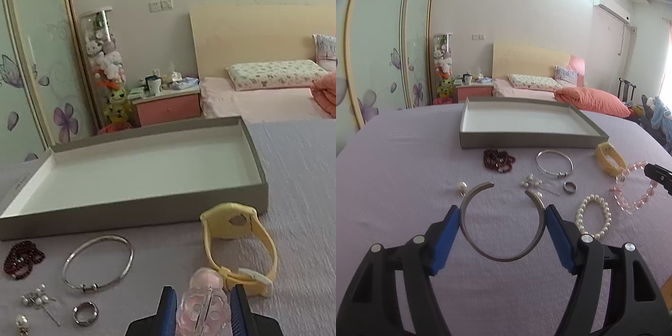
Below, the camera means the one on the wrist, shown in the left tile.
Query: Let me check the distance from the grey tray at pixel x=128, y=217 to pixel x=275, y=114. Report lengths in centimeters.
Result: Best guess: 125.3 cm.
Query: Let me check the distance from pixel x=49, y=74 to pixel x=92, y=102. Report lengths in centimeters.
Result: Best guess: 66.3 cm.
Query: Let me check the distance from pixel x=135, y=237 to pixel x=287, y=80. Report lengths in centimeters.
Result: Best guess: 175.4 cm.
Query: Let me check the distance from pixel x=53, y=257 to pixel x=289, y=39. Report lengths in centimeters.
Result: Best guess: 227.1 cm.
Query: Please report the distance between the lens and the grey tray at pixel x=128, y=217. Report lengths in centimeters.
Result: Its depth is about 28.6 cm.
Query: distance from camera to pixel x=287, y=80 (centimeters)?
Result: Approximately 171.8 cm.
